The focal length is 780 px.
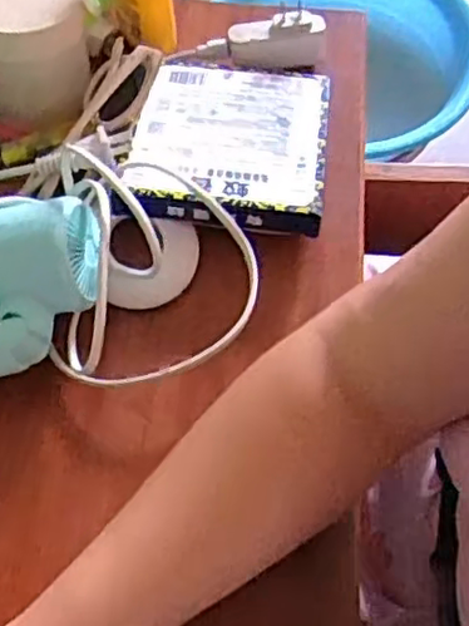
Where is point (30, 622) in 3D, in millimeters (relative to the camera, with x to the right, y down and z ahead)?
(-94, 141, 377)

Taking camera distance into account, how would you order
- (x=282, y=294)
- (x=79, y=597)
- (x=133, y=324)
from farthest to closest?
1. (x=282, y=294)
2. (x=133, y=324)
3. (x=79, y=597)

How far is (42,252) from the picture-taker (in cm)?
45.5

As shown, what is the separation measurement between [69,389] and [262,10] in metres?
0.367

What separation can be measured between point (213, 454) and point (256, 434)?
2.3cm

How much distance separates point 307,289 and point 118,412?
0.173 metres

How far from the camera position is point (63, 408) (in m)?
0.483

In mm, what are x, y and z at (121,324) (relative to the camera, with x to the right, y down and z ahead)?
(-72, 7, 503)

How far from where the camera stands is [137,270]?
19.43 inches

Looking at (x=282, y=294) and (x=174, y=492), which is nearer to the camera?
(x=174, y=492)

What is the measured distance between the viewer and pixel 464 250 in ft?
1.083

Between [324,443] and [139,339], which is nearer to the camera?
[324,443]

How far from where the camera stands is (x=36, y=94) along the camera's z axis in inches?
21.05

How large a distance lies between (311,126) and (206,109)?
0.078 metres

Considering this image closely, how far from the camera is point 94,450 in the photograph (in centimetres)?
47.2

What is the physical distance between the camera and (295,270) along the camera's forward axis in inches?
22.84

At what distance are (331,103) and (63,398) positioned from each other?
0.294 metres

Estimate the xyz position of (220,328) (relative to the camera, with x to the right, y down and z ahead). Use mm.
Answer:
(-9, 9, 484)

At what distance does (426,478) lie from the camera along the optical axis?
0.504 metres

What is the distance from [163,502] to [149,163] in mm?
232

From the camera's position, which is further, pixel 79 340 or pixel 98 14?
pixel 98 14

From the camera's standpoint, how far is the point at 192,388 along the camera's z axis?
488mm

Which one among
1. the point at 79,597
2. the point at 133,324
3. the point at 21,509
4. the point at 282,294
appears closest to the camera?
the point at 79,597
